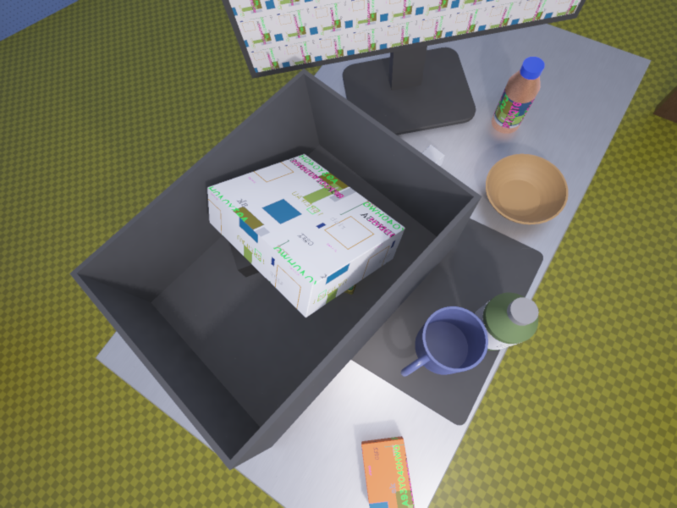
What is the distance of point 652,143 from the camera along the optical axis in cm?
163.7

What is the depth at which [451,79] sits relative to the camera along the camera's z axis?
715 mm

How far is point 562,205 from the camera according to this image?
0.593 meters

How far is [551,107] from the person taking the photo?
689 millimetres

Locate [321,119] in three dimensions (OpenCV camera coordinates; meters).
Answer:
(-0.027, -0.210, 0.615)

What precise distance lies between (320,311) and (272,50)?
15.70 inches

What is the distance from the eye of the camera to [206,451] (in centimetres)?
139.4

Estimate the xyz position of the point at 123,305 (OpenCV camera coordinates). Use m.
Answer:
(-0.281, 0.067, 0.512)

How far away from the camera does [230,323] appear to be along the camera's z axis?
607 mm

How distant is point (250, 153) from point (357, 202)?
17.1 cm

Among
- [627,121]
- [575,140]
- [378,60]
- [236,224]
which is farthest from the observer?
[627,121]

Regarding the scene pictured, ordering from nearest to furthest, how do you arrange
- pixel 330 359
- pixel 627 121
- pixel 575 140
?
pixel 330 359
pixel 575 140
pixel 627 121

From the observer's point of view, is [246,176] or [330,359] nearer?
[330,359]

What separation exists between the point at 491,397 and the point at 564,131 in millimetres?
1009

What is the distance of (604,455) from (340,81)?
142.1 cm

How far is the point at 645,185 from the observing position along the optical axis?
1.579m

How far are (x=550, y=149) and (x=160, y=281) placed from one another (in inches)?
26.50

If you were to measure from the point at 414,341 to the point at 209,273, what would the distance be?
1.115ft

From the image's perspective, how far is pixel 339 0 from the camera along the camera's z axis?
528 millimetres

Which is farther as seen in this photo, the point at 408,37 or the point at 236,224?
the point at 408,37

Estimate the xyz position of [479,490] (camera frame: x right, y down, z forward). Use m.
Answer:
(0.461, 0.773, 1.285)

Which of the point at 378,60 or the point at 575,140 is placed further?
the point at 378,60

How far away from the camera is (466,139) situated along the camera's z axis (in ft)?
2.241
